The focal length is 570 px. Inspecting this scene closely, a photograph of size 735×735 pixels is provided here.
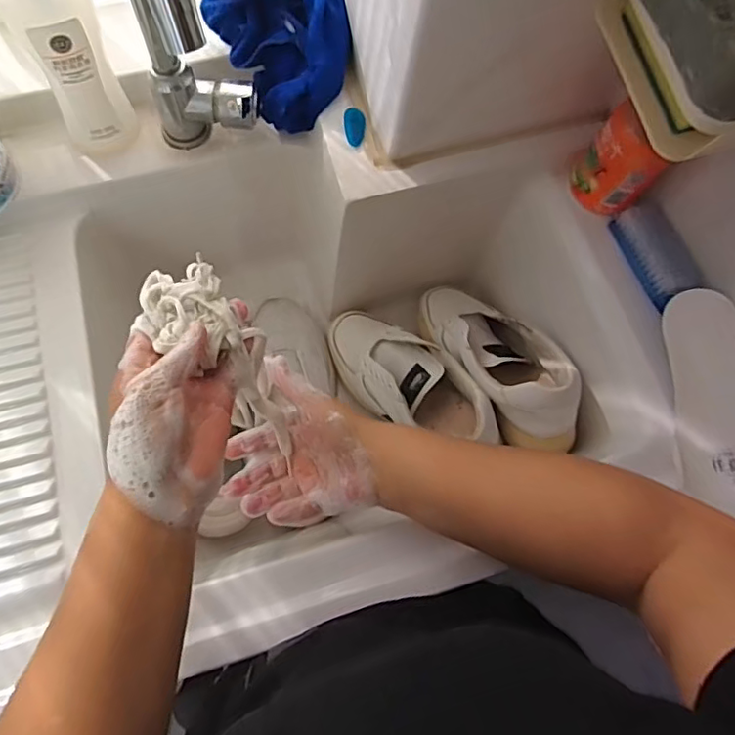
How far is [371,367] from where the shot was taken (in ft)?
1.991

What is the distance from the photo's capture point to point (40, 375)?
1.583ft

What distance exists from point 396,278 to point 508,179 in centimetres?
18.0

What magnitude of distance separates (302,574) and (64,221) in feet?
1.300

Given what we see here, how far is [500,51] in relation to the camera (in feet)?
1.466

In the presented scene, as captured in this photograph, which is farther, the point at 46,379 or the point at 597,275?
the point at 597,275

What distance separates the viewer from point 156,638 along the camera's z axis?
0.322 metres

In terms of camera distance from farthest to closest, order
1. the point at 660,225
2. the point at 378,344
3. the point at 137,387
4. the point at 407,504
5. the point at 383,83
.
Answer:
1. the point at 378,344
2. the point at 660,225
3. the point at 383,83
4. the point at 407,504
5. the point at 137,387

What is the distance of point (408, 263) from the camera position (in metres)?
0.705

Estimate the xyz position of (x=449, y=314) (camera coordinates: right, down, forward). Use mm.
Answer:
(88, -61, 636)

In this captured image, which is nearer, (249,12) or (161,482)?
(161,482)

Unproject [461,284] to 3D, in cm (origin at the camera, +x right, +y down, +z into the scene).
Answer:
(11.3, -10.3, 70.1)

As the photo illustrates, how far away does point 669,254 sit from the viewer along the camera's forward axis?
0.512 m

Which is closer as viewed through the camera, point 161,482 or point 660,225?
point 161,482

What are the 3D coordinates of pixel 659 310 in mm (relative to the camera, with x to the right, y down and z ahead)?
(252, -52, 511)

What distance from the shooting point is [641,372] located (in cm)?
51.8

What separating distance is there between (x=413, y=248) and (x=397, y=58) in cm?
28.5

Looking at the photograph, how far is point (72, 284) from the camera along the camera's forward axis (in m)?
0.516

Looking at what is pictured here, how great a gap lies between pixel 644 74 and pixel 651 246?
0.163 metres

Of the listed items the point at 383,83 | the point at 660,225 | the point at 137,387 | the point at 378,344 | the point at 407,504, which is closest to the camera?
the point at 137,387

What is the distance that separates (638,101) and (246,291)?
1.528 ft

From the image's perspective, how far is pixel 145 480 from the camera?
12.75 inches

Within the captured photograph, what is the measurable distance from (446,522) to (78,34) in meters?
0.456
